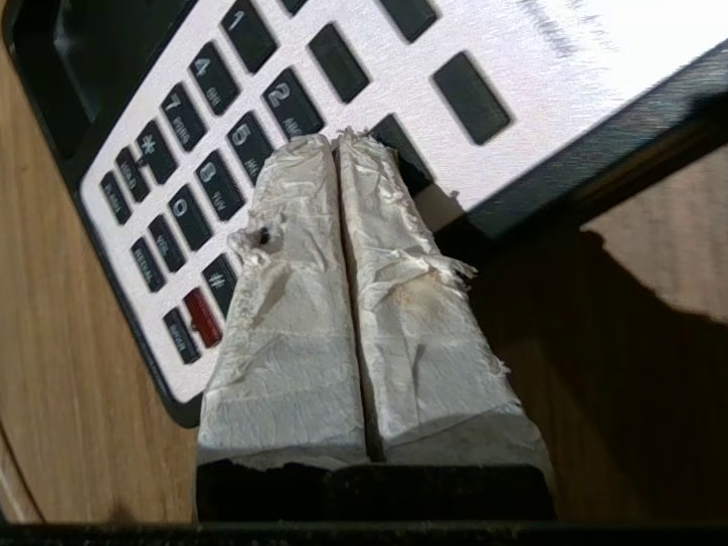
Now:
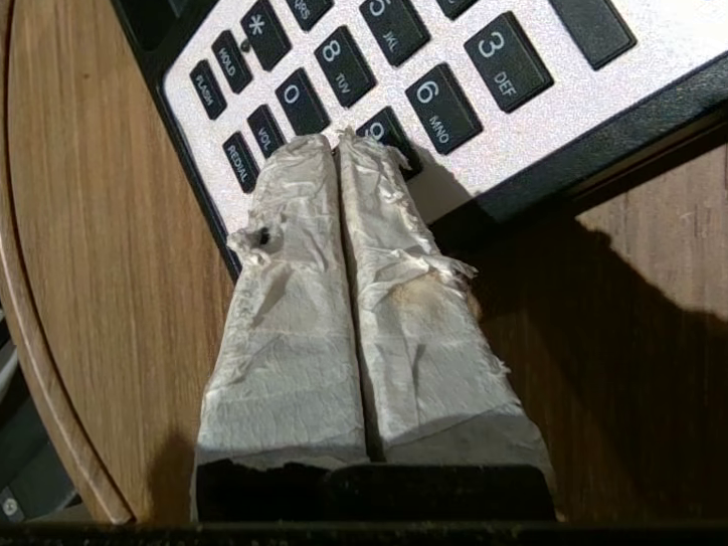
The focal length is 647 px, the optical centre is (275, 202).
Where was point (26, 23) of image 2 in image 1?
out of view
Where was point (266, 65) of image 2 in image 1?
[159, 180]
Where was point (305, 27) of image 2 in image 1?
[186, 149]
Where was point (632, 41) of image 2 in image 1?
[427, 183]
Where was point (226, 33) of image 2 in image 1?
[128, 147]
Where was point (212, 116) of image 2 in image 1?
[121, 222]
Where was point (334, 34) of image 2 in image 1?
[209, 157]
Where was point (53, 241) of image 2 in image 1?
[2, 323]
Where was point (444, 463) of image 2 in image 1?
on the gripper
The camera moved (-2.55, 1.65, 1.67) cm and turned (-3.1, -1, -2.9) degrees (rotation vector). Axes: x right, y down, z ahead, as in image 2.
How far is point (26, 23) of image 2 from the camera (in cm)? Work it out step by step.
Same point in image 1: out of view, so can't triangulate
Depth by eye ≈ 29.5 cm
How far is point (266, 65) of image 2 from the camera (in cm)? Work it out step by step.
Same point in image 1: (159, 180)
Lens distortion: small
Corrected for the turn = (159, 180) rotated by (3.1, 1, 2.9) degrees = (172, 139)
Disparity in x = 172 − 266 = -94 px
Pixels from centre = 172 − 275 = -103 px
Depth = (focal length × move right − pixels from centre × move ahead) ÷ disparity = (647 × (-2.55) − (-103) × 1.67) ÷ (-94) = (-1649.85 − (-172.01)) ÷ (-94) = -1477.84 ÷ (-94) = 15.7 cm
